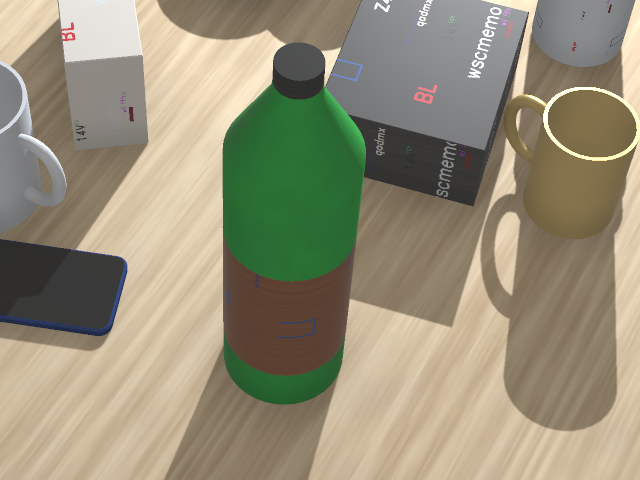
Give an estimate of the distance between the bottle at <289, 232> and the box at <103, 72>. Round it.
about 30 centimetres
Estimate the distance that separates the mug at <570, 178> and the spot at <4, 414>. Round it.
about 45 centimetres
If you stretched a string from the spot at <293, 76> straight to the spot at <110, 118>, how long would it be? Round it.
about 37 centimetres
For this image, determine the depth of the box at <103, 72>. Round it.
about 114 centimetres
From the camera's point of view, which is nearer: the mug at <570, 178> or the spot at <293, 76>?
the spot at <293, 76>
